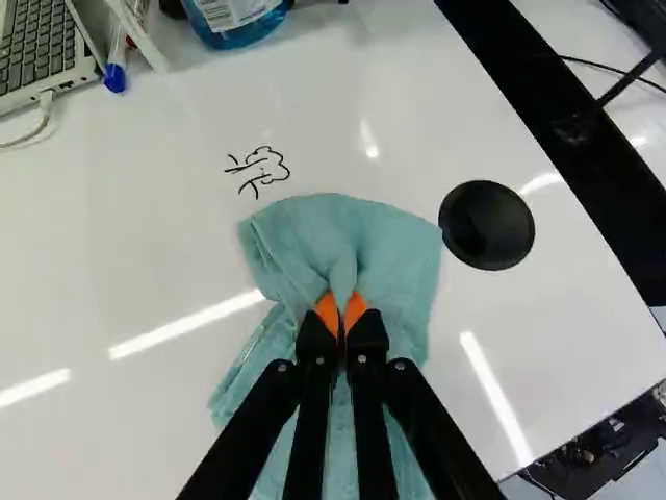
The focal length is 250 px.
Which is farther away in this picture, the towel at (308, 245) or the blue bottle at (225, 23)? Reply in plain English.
Measured from the camera, the farther of the towel at (308, 245) and the blue bottle at (225, 23) is the blue bottle.
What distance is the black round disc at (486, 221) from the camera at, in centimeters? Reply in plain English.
The camera is separated from the black round disc at (486, 221) by 23.5 centimeters.
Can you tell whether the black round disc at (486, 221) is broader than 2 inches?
Yes.
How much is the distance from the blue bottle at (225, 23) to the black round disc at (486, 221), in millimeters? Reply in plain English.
As the crow flies, the blue bottle at (225, 23) to the black round disc at (486, 221) is 336 millimeters.
